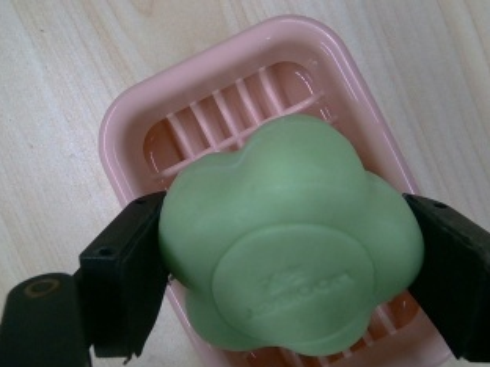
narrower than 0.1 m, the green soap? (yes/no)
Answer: yes
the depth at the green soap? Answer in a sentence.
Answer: Judging by eye, the green soap is 0.064 m from the camera.
